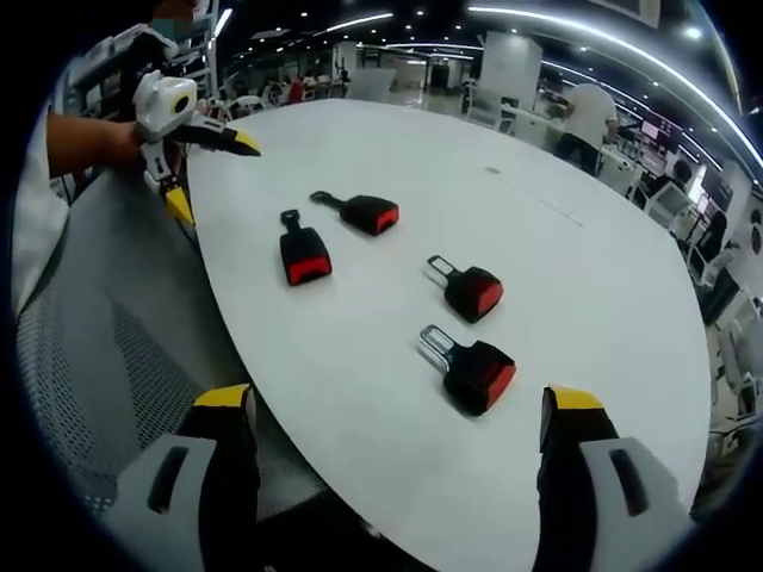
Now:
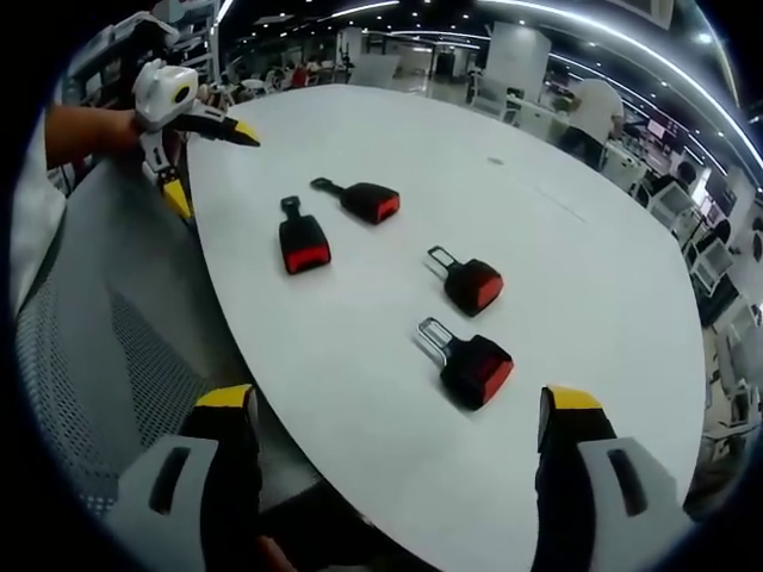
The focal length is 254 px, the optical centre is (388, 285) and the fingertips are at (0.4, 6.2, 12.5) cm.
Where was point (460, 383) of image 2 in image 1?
[464, 389]
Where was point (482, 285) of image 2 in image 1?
[482, 292]
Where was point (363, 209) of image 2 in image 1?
[362, 221]
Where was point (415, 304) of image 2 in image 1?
[416, 312]
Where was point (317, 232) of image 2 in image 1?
[318, 244]
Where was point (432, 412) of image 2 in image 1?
[435, 419]
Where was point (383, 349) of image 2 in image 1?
[385, 357]
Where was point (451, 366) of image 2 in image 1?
[453, 372]
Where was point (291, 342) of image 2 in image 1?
[293, 352]
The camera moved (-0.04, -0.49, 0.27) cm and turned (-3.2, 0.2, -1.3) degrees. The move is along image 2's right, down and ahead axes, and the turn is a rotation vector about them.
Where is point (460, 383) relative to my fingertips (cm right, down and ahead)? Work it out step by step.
Match in image 1: (464, 389)
Lens distortion: small
With the camera's turn undone = (464, 389) rotated by (3.2, -0.2, 1.3) degrees = (459, 374)
Disparity in y = 374 - 383 = -9 px, too small to triangulate
Depth by eye ≈ 18.7 cm
Right of the camera ≈ 5.8 cm
Down from the camera ≈ 7.9 cm
Offset = (right, down, depth) - fingertips = (5.8, 7.9, 18.7) - (0.4, 6.2, 12.5) = (5.4, 1.7, 6.2) cm
Between the fingers? no
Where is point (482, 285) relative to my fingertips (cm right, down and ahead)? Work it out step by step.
Match in image 1: (482, 292)
Lens distortion: small
With the camera's turn undone = (482, 292) rotated by (3.2, -0.2, 1.3) degrees = (481, 280)
Disparity in y = 280 - 285 = -5 px, too small to triangulate
Depth by eye ≈ 24.5 cm
Right of the camera ≈ 9.5 cm
Down from the camera ≈ 0.0 cm
Offset = (right, down, depth) - fingertips = (9.5, 0.0, 24.5) - (0.4, 6.2, 12.5) = (9.1, -6.2, 12.0) cm
Between the fingers? no
